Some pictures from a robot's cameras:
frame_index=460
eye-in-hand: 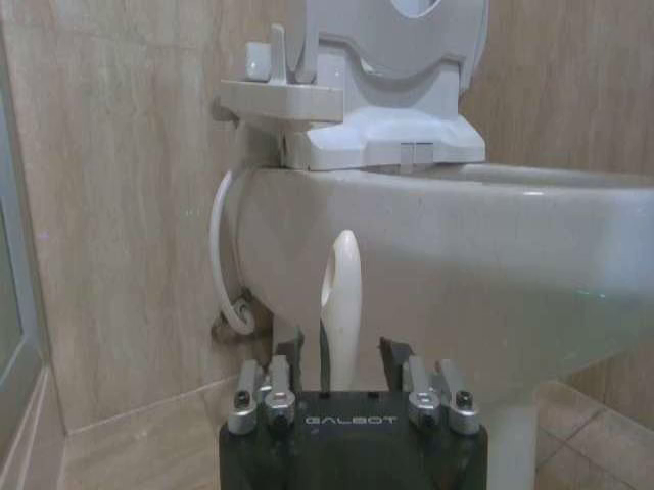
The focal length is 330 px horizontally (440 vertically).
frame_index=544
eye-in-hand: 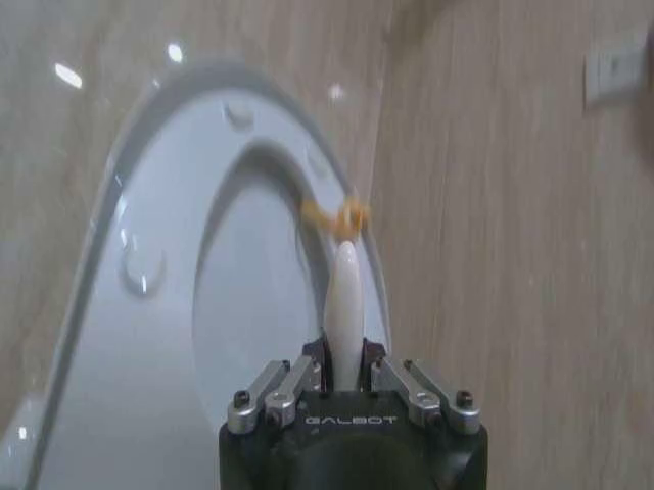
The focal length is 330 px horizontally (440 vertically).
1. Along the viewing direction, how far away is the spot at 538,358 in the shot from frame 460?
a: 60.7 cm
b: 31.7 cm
b: 31.7 cm
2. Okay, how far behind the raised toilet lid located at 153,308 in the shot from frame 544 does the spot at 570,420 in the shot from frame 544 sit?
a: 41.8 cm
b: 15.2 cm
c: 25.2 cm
c: 25.2 cm
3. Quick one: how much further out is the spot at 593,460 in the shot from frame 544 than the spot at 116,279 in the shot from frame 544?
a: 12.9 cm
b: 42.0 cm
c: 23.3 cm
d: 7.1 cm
c: 23.3 cm
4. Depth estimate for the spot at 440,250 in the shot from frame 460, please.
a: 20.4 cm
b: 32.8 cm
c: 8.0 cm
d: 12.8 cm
b: 32.8 cm
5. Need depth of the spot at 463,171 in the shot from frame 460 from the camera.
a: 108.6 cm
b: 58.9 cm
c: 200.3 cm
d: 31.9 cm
b: 58.9 cm
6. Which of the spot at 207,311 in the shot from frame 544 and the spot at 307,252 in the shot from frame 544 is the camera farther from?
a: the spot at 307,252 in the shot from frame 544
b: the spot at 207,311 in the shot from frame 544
a: the spot at 307,252 in the shot from frame 544
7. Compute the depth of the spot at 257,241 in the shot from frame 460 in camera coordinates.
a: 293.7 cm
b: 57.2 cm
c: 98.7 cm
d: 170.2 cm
b: 57.2 cm
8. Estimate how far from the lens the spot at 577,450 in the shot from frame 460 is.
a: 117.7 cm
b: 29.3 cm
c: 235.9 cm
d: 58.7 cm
d: 58.7 cm
